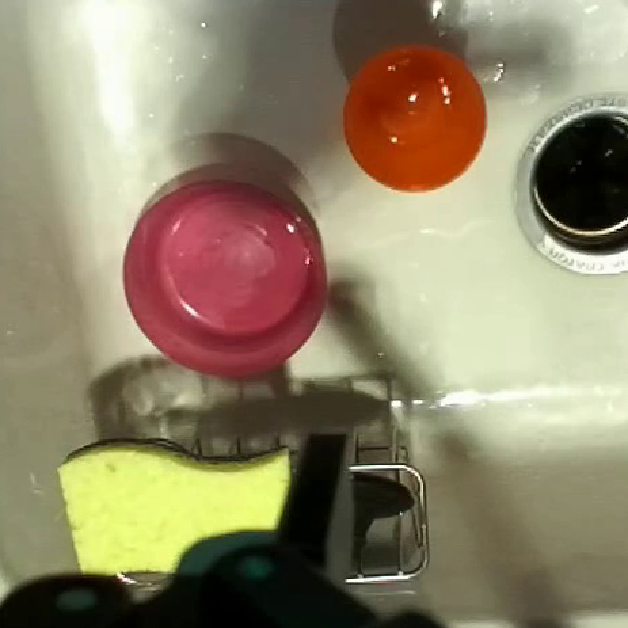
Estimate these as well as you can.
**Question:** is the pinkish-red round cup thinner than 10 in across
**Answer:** yes

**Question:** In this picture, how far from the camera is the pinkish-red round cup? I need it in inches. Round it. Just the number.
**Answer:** 25

